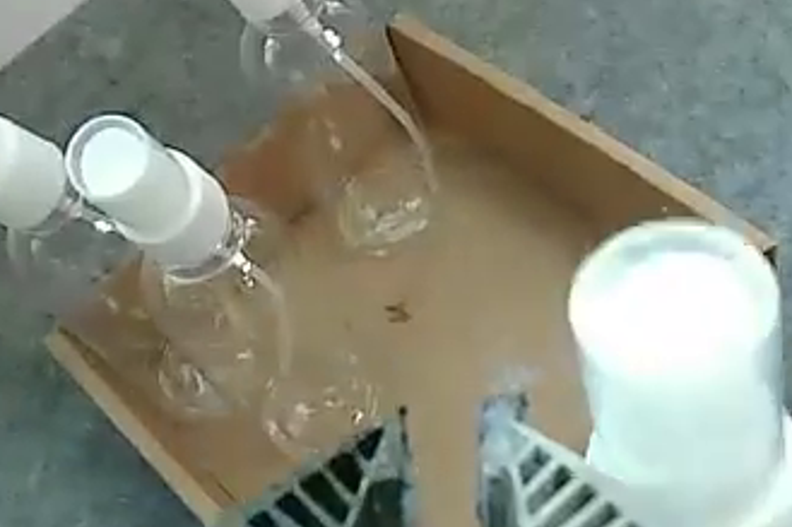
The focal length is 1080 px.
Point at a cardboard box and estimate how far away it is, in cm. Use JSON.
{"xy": [460, 314], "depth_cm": 34.2}
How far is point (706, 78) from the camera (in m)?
0.365
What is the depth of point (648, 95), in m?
0.368
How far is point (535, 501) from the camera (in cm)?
11.0
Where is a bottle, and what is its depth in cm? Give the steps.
Position in the image: (316, 42)
Opposite edges: (245, 73), (365, 6)
Span in pixels = sqrt((365 - 245)**2 + (73 - 6)**2) = 137 px
True span ~ 3.9 cm
Depth = focal length * true span / span in pixels = 1080 * 3.9 / 137 = 30.7 cm
